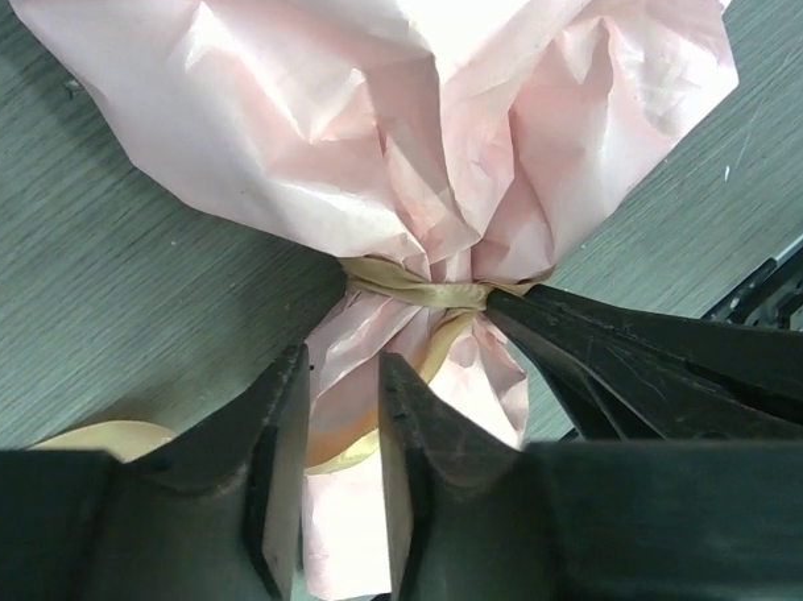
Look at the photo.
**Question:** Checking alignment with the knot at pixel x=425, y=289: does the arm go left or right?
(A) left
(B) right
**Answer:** (B)

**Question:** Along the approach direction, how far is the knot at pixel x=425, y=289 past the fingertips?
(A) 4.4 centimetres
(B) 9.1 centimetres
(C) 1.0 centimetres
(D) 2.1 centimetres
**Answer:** (D)

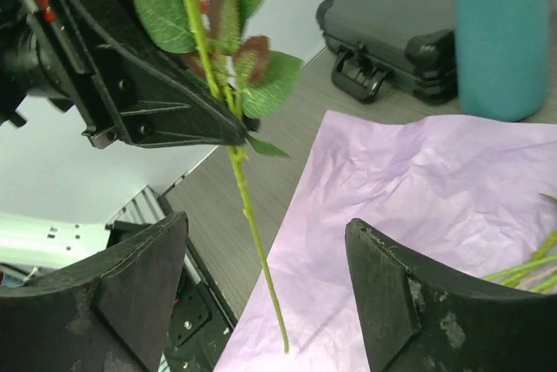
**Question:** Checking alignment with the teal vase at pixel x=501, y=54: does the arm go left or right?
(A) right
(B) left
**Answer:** (A)

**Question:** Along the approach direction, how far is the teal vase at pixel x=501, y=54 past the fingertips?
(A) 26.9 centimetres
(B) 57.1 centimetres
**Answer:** (A)

